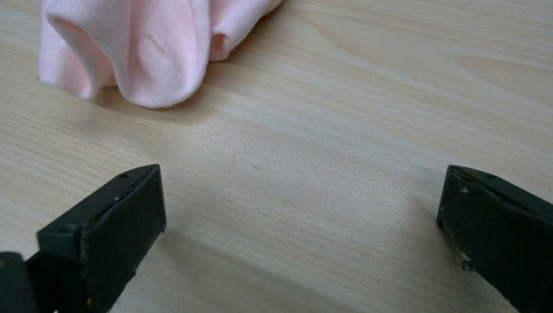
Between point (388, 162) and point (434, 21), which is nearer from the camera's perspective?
point (388, 162)

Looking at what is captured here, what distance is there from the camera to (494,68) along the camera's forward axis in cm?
13.0

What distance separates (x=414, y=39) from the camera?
0.138m

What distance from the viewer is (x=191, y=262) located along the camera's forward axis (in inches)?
3.83

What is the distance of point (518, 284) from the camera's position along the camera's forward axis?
62mm

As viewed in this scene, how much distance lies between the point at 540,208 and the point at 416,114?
0.217 feet

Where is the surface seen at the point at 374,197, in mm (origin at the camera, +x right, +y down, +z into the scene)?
(37, 15, 105)

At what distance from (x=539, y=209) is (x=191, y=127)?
113 mm

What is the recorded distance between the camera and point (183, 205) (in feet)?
0.348

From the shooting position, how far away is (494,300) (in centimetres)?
9.0

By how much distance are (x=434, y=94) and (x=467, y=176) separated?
60 mm

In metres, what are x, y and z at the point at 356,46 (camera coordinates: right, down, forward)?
(0.039, -0.053, 0.137)

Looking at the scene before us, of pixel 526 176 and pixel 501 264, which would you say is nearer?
pixel 501 264

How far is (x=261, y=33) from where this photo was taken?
0.143 m

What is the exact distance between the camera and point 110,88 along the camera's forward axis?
0.428 feet

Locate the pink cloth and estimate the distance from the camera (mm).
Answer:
[150, 44], 112 mm

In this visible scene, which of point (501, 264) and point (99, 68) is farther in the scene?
point (99, 68)

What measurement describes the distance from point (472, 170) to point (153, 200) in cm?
9.0
